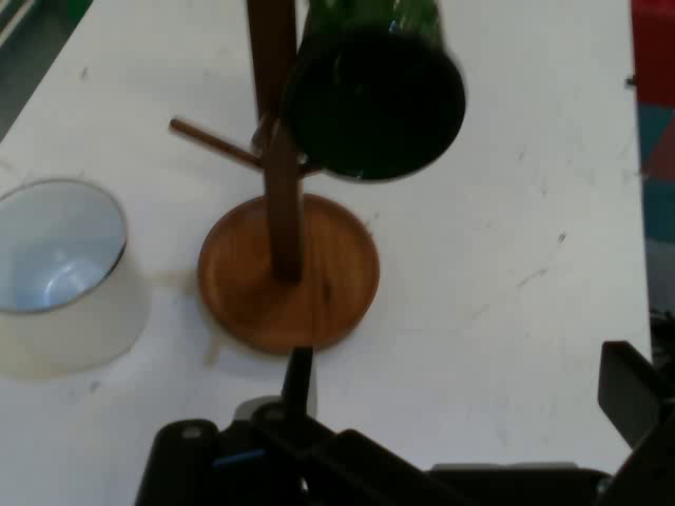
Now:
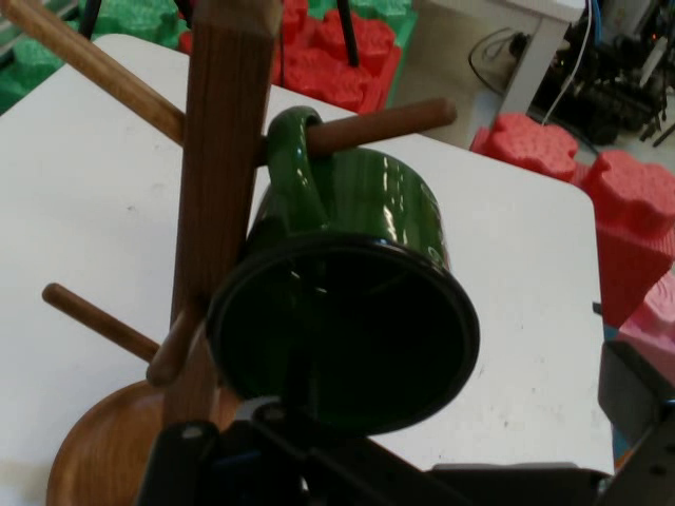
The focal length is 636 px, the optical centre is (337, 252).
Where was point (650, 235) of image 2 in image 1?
out of view
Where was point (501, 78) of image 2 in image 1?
out of view
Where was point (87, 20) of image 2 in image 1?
out of view
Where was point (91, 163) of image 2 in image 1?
[164, 40]
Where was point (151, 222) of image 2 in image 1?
[224, 81]
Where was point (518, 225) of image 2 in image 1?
[552, 21]
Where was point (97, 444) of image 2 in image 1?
[225, 249]
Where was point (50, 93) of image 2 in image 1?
out of view
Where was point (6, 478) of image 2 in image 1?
[168, 279]
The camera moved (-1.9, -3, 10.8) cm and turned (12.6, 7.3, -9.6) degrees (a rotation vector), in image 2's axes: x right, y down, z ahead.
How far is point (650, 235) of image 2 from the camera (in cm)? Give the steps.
In image 1: out of view, so can't triangulate
Depth by eye ~ 86.1 cm
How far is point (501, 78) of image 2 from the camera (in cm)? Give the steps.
In image 1: out of view, so can't triangulate
Depth by eye ~ 218.5 cm
